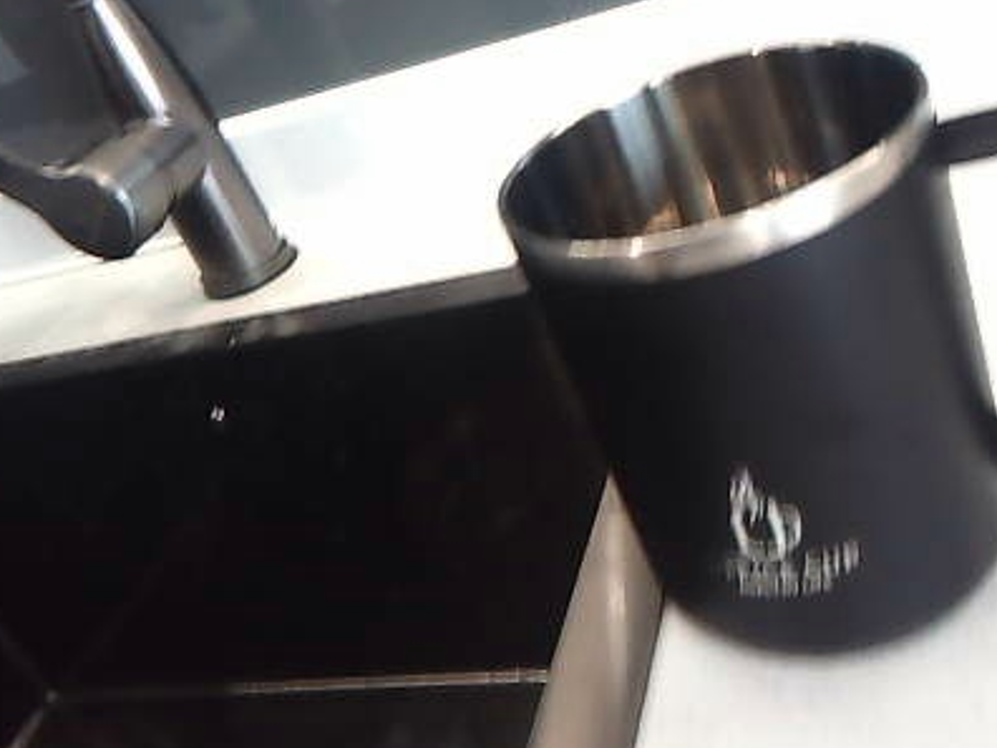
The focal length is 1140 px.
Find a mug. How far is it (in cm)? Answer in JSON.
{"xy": [791, 368], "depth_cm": 19.9}
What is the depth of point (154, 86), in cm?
50.0
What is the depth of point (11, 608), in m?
0.625
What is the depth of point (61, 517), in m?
0.569
